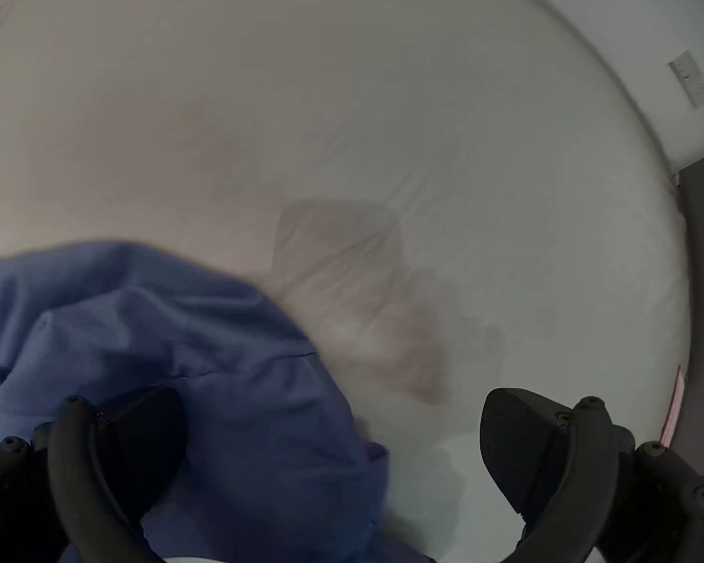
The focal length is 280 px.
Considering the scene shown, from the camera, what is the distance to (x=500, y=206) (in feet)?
0.447

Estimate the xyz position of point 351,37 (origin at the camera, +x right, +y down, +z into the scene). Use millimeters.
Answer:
(2, -148, 129)

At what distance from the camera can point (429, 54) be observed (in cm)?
14.5

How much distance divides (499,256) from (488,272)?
0.012 metres

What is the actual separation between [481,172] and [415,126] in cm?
4.3

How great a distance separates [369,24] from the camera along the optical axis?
5.35 inches

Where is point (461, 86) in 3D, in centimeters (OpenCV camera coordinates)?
(7.4, -12.6, 14.7)

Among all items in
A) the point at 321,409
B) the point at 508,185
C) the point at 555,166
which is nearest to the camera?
the point at 321,409

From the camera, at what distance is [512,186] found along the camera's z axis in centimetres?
14.3

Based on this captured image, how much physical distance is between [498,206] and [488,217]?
12 mm

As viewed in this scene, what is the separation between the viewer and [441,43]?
0.500ft

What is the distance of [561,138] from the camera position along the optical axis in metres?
0.177

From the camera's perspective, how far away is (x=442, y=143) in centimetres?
13.2

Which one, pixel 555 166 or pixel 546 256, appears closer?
pixel 546 256

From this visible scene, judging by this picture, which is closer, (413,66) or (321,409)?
(321,409)

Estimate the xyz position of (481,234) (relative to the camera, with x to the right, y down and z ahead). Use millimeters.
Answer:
(65, -23, 130)

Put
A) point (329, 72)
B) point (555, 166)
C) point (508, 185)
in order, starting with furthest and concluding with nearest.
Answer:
point (555, 166) → point (508, 185) → point (329, 72)

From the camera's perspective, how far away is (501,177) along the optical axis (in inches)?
5.53

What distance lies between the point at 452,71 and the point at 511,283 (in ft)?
0.469

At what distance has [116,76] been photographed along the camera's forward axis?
0.094 metres

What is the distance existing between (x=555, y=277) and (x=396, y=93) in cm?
14.1

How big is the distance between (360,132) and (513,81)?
172 mm
